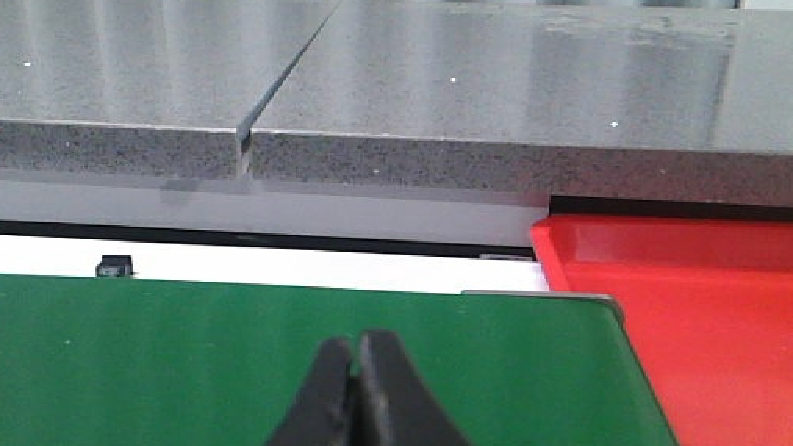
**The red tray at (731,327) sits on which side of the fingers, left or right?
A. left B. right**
B

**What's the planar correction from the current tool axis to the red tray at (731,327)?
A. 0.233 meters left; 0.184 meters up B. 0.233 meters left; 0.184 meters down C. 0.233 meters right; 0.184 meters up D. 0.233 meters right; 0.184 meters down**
D

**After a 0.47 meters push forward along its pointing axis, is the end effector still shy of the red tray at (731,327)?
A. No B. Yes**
A

